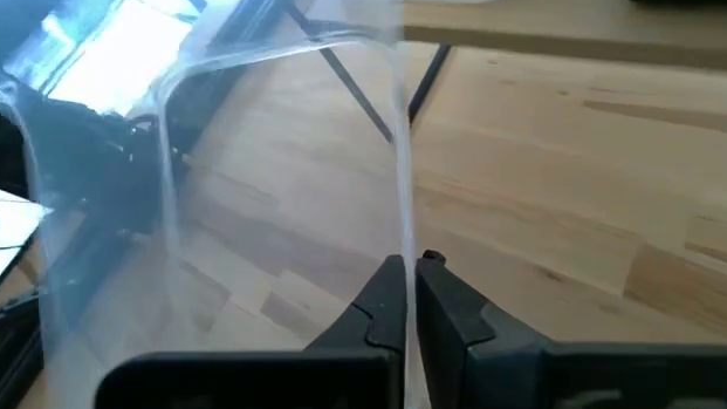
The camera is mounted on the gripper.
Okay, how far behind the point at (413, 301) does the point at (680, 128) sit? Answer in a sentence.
The point at (680, 128) is farther by 17 centimeters.
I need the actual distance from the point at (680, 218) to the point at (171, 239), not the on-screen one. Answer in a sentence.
It comes to 46 centimeters.
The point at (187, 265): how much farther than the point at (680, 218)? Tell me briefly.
Looks like 16 centimeters.
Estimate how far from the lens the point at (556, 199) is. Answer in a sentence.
I'd say 28 centimeters.
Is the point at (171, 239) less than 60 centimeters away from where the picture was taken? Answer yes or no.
Yes.
